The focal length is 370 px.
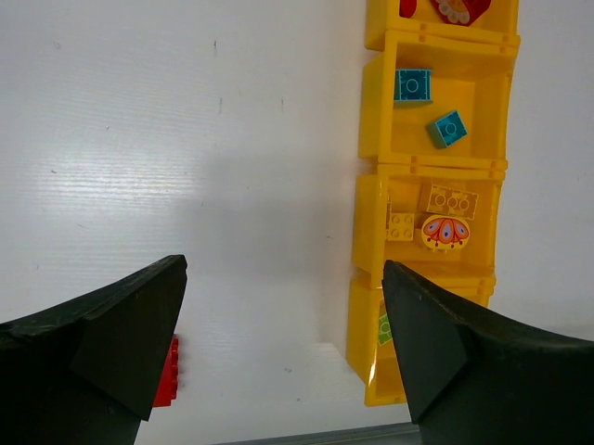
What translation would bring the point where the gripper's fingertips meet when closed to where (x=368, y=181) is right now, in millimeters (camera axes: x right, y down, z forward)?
(79, -63, 226)

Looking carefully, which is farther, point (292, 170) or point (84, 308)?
point (292, 170)

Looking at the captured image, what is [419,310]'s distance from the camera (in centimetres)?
10.3

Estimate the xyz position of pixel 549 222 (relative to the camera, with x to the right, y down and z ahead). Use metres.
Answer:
(0.340, -0.005, 0.485)

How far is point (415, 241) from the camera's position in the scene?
0.419 meters

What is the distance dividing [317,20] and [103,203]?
291 millimetres

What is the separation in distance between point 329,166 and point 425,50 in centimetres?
14.7

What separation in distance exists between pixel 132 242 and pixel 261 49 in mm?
237

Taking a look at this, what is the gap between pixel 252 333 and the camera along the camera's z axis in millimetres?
405

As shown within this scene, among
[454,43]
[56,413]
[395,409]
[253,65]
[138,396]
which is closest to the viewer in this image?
[56,413]

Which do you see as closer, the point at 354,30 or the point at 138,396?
the point at 138,396

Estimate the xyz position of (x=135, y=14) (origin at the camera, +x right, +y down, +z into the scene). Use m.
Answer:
(-0.154, -0.202, 0.345)

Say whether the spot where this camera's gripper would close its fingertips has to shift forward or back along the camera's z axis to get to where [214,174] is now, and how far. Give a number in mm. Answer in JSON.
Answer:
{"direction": "forward", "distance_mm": 228}

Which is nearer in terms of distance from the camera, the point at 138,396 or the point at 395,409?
the point at 138,396

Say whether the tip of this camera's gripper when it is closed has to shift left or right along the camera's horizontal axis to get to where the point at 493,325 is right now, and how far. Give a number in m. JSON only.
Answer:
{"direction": "right", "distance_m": 0.049}

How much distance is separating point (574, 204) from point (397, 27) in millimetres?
365

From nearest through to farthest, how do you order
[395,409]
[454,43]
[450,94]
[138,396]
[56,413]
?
[56,413] → [138,396] → [454,43] → [450,94] → [395,409]

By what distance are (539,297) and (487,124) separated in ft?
0.837

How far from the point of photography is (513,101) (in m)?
0.452

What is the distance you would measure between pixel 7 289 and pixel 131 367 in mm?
334

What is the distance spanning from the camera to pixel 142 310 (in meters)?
0.110

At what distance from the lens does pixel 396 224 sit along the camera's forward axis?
0.408m

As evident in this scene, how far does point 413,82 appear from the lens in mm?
374

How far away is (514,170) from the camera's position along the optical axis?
1.517ft

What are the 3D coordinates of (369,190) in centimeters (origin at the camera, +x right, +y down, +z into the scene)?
(7.4, -3.6, 37.1)

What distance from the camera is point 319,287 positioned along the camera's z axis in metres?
0.418

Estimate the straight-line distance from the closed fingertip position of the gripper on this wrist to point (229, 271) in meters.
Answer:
0.254
